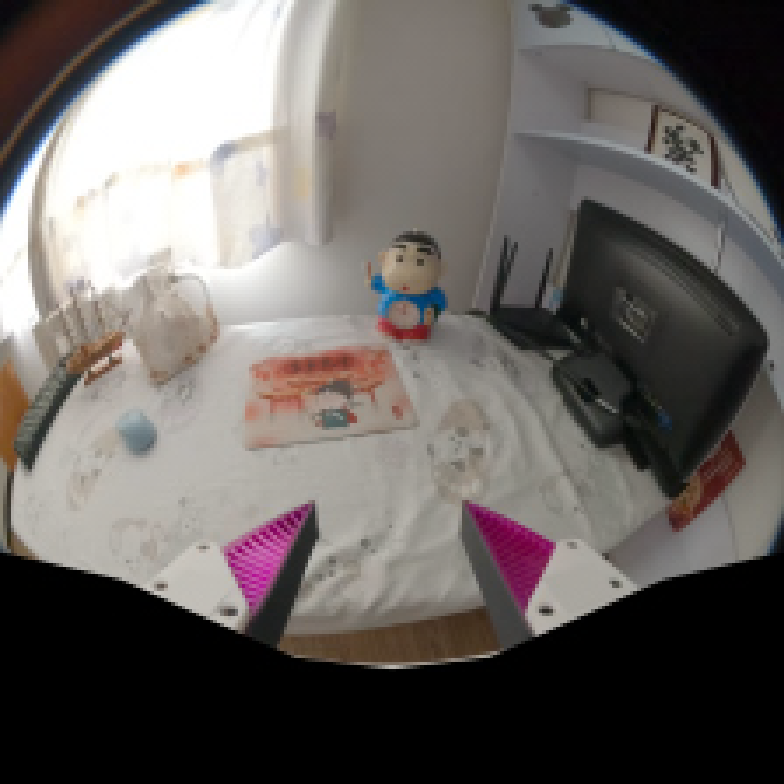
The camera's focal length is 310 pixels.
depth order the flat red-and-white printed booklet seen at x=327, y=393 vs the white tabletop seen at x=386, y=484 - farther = flat red-and-white printed booklet
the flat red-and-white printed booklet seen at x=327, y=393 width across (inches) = 10.1
